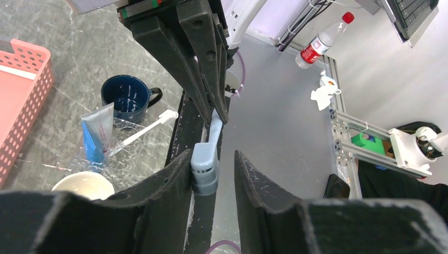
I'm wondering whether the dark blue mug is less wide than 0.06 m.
No.

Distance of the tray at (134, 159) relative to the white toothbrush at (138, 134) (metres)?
0.092

